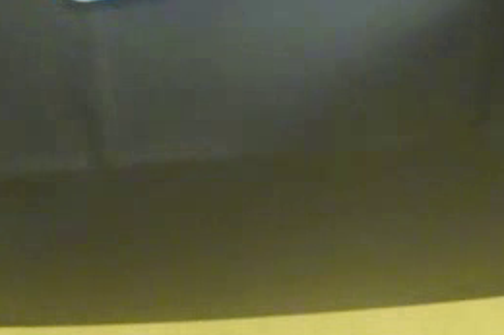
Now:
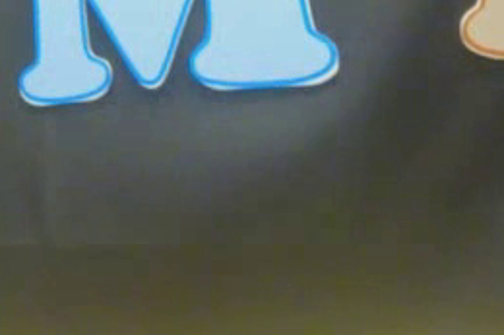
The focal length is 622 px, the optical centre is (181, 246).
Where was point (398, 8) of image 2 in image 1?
out of view
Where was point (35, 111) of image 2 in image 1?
[81, 8]
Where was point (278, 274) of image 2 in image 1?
[383, 188]
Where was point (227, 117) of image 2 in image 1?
[320, 3]
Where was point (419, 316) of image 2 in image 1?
out of view
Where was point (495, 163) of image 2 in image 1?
out of view
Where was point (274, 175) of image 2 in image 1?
[378, 72]
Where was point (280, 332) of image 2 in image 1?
[384, 256]
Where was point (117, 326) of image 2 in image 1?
[193, 259]
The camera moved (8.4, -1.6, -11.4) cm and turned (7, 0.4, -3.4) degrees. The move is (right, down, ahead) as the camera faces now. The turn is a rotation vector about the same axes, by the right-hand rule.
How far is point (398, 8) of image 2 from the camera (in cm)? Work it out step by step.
Match in image 1: out of view, so can't triangulate
Depth ≈ 56.6 cm
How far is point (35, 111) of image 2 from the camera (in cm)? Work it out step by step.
Match in image 1: (81, 8)
Lens distortion: too large to triangulate
Depth ≈ 71.0 cm
